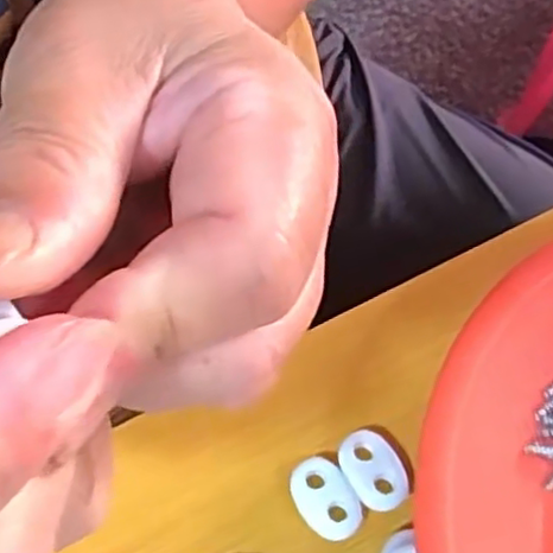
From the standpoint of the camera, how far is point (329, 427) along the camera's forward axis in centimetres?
21.9

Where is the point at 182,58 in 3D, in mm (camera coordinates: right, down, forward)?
(-17, -40, 136)

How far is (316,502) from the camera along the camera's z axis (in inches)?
8.12

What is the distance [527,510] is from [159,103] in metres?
0.14

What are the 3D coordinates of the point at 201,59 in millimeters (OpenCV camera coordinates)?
(-14, -39, 135)

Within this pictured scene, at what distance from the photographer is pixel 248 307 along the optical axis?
0.361 ft

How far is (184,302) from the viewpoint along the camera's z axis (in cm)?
10.9

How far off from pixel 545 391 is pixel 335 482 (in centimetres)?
6.5

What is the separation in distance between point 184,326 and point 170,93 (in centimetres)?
4.7

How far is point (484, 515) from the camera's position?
196 millimetres

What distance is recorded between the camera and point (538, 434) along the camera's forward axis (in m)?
0.21

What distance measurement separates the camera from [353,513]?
0.676 feet

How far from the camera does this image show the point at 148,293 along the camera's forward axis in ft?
0.35

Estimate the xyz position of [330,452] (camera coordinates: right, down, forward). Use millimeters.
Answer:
(15, 49, 215)

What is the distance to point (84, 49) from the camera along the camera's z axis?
13.5 centimetres
